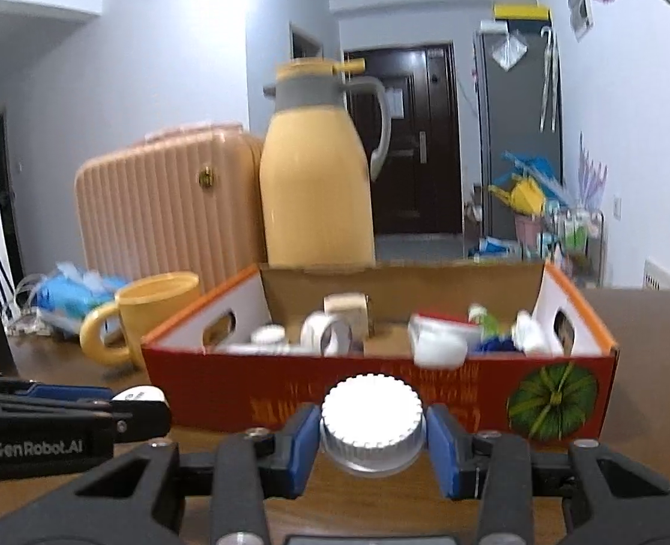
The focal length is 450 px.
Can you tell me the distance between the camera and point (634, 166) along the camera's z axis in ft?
4.442

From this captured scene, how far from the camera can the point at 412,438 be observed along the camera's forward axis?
0.132 m

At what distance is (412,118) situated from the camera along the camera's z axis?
4461mm

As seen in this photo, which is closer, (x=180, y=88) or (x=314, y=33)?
(x=180, y=88)

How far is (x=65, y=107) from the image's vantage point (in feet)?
10.249

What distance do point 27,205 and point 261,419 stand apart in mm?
4428

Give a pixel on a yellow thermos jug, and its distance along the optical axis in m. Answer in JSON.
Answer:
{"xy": [318, 187], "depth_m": 0.516}

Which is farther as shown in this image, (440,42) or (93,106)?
(440,42)

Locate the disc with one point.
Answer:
[141, 395]

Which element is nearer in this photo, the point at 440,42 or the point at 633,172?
the point at 633,172

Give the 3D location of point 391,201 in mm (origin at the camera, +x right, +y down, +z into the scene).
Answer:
(599, -763, 4736)

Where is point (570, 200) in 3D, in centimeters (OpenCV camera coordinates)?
(121.9, -40.0, 209.5)

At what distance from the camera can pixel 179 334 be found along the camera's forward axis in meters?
0.352

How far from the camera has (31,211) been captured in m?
3.523

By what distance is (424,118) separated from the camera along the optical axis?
4422 mm

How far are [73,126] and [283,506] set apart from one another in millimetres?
3877

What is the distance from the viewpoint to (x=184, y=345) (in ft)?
1.168

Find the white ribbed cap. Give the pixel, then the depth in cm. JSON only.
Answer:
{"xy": [372, 424], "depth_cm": 13.4}

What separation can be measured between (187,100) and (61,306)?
267.6 centimetres

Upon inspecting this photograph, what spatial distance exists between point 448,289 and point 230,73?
8.836 feet
